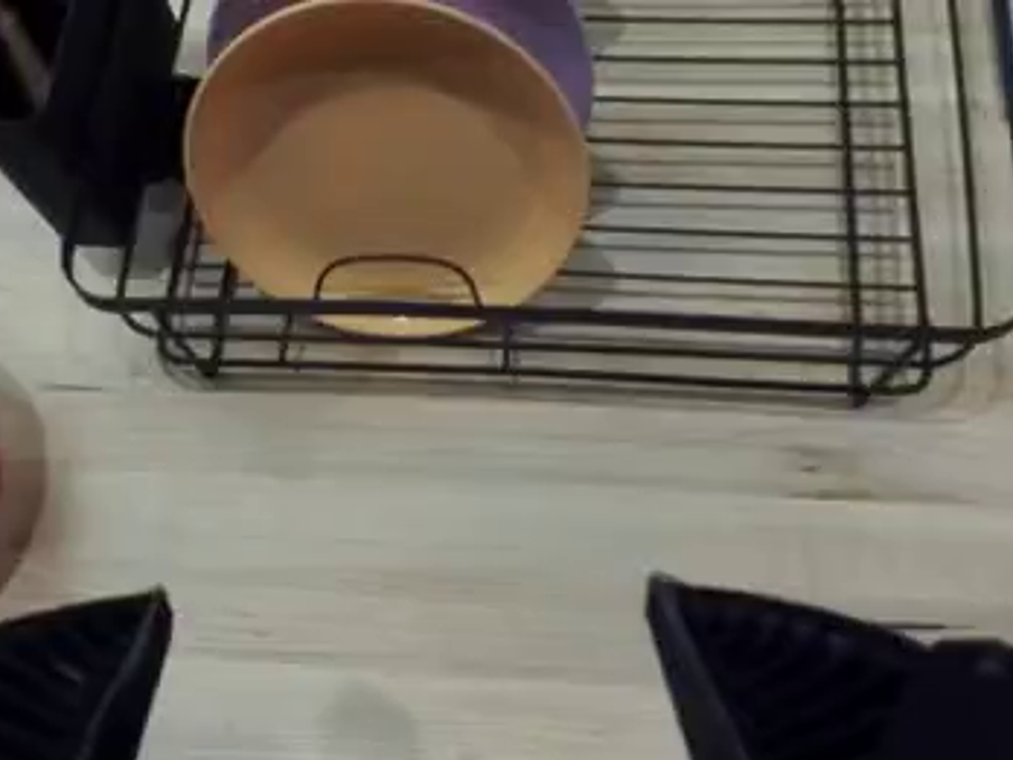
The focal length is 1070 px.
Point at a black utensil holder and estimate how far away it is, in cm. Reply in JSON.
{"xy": [80, 147], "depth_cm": 47.8}
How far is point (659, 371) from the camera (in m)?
0.519
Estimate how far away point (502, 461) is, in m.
0.513
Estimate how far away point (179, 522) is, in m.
0.519
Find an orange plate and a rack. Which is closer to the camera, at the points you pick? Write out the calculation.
Orange plate: at (385, 135), depth ~ 46.4 cm
Rack: at (804, 260), depth ~ 53.2 cm
Depths: 46.4 < 53.2
Answer: orange plate
